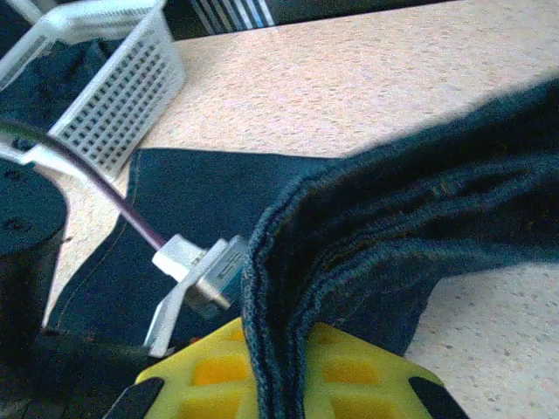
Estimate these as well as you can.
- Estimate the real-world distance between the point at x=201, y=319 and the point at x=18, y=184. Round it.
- 19 cm
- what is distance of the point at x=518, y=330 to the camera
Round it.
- 20 cm
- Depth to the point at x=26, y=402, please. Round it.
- 13 cm
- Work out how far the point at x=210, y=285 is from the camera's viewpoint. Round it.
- 19 cm
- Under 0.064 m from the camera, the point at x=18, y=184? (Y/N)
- N
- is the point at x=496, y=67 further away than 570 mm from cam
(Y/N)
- N
